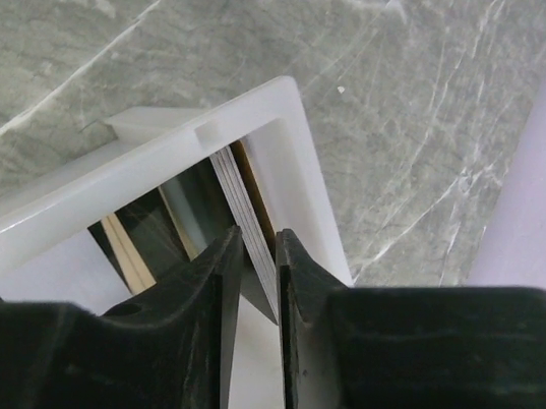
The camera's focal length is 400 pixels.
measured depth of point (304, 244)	150 mm
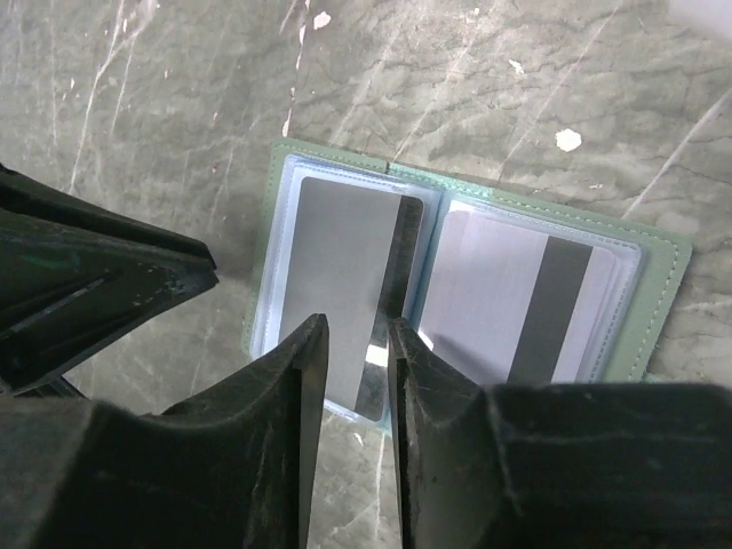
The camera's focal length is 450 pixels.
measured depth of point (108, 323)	174 mm
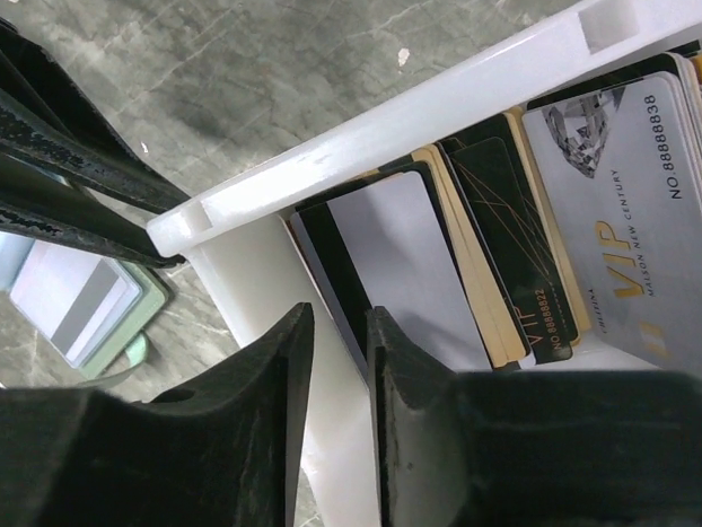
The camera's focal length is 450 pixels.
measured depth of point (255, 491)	73 mm
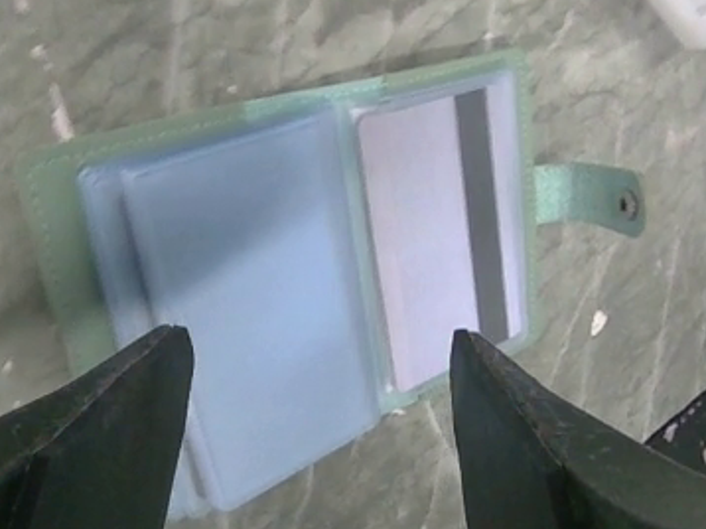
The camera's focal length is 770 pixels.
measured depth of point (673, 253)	333 mm
